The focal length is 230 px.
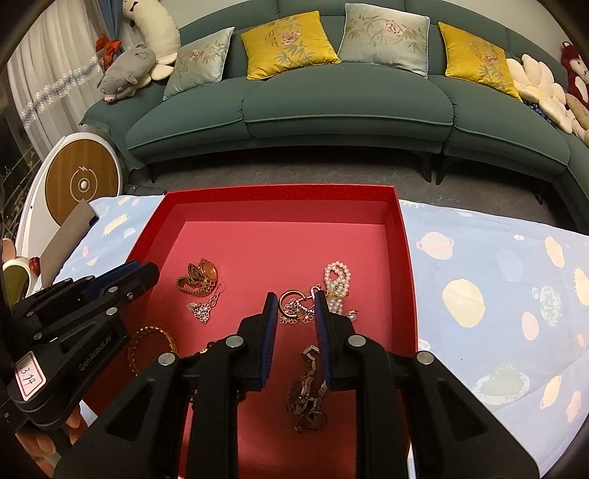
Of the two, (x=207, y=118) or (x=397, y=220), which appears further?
(x=207, y=118)

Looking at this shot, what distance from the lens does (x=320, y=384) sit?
0.136m

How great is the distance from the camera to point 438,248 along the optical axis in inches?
7.37

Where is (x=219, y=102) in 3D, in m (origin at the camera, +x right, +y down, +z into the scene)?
(-0.277, -0.506, 0.698)

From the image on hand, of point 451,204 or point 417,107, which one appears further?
point 451,204

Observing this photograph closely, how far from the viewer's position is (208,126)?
2.351 feet

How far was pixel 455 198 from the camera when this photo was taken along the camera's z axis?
715 mm

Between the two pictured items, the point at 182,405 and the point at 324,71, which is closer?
the point at 182,405

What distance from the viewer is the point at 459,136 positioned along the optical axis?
533 mm

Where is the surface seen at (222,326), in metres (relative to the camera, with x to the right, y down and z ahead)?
(-0.061, 0.073, 0.175)

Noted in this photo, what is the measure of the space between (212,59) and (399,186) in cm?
107.5

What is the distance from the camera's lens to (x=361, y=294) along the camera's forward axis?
175mm

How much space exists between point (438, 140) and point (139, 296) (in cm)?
84.4

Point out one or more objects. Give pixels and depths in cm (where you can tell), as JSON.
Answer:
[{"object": "gold watch", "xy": [201, 276], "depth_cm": 19.2}, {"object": "metal watch", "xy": [307, 391], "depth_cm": 12.8}, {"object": "red tray", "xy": [280, 193], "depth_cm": 20.6}, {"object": "pearl bracelet", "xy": [337, 278]}]

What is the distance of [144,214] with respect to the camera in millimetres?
293

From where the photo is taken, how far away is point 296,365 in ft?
0.488

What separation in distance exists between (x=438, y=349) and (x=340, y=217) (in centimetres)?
15.0

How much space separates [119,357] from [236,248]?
169 millimetres
